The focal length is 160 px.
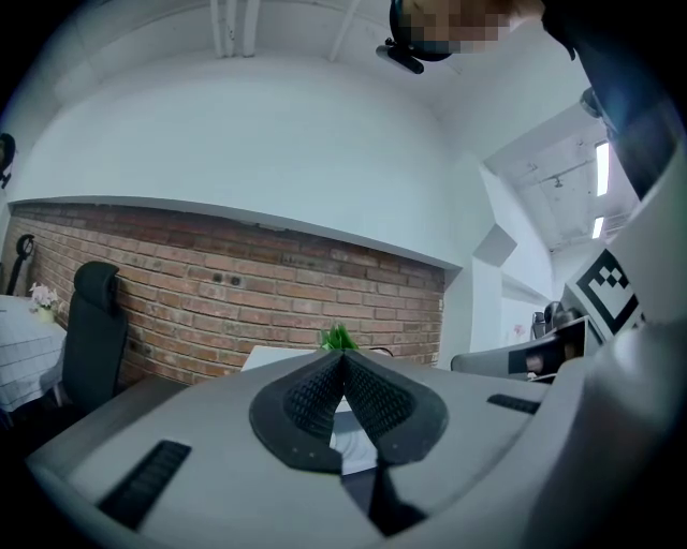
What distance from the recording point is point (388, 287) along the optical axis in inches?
29.22

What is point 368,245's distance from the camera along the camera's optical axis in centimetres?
64.5

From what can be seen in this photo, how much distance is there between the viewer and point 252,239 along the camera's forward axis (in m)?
0.57

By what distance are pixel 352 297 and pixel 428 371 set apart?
604 millimetres

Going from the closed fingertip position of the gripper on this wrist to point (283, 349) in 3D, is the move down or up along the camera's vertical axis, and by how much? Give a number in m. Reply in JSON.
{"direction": "down", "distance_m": 0.181}

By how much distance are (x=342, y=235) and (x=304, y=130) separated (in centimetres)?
50.4

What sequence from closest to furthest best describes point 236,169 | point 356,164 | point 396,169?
point 236,169
point 356,164
point 396,169

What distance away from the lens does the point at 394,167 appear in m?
0.69

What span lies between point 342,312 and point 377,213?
0.42m

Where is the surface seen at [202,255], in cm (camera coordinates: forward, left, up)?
(49.1, 52.8, 6.2)

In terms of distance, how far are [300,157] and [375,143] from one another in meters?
0.41

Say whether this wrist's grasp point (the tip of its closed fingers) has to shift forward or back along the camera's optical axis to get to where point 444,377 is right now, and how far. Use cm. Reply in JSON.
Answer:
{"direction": "back", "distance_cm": 4.6}

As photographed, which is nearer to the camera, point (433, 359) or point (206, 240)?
point (206, 240)

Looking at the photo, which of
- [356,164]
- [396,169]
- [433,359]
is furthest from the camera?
[433,359]

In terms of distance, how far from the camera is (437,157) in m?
0.86

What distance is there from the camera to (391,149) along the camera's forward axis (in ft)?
2.31

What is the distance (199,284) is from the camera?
476mm

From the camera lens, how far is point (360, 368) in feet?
0.28

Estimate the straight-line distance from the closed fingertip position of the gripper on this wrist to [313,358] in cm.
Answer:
3.1

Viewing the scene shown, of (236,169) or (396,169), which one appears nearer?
(236,169)

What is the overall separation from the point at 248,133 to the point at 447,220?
3.369ft

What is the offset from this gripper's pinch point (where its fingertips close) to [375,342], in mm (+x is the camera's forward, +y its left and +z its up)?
(569, -132, -260)

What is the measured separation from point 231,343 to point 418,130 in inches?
62.89

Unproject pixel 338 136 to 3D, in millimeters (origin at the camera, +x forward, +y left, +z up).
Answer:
(603, 22, 613)

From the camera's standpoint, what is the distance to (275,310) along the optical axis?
22.14 inches

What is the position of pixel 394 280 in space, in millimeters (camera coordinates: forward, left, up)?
(761, -246, -39)
